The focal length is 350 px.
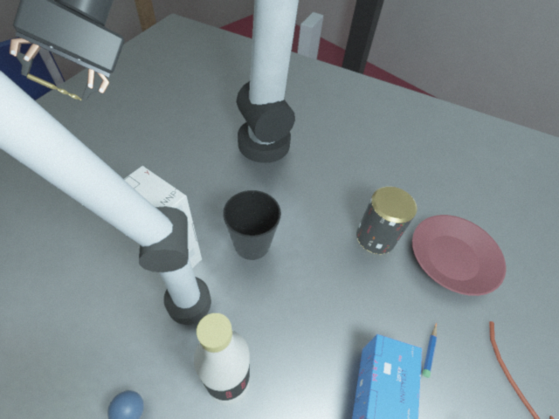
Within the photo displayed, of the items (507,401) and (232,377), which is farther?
(507,401)

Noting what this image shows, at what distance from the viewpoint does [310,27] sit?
5.104 feet

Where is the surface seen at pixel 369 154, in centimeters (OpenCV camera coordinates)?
(20.2, -12.3, 78.0)

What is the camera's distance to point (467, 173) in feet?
2.510

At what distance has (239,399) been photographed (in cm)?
46.8

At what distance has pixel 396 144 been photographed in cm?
80.6

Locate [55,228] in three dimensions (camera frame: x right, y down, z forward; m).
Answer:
(-0.400, 0.033, 0.617)

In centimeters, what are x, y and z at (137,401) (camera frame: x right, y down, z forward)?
(-18.0, 24.3, 43.8)

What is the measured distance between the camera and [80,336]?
51.2cm

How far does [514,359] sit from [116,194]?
1.983 feet

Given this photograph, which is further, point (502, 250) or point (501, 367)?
point (502, 250)

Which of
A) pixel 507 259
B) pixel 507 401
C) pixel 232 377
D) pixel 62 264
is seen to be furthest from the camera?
pixel 507 259

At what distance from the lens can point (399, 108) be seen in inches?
34.98

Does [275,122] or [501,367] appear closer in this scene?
[501,367]

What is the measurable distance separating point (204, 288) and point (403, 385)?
0.303 meters

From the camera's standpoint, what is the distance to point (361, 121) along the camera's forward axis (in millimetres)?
847

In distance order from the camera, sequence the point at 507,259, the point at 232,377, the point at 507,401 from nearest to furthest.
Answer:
the point at 232,377
the point at 507,401
the point at 507,259

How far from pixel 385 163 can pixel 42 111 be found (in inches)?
25.97

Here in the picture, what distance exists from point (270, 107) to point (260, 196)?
0.588 ft

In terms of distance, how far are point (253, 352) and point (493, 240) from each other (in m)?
0.474

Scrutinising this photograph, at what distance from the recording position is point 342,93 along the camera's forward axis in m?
0.911

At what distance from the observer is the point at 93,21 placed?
1.561 feet

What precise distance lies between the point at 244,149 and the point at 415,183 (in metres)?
0.371
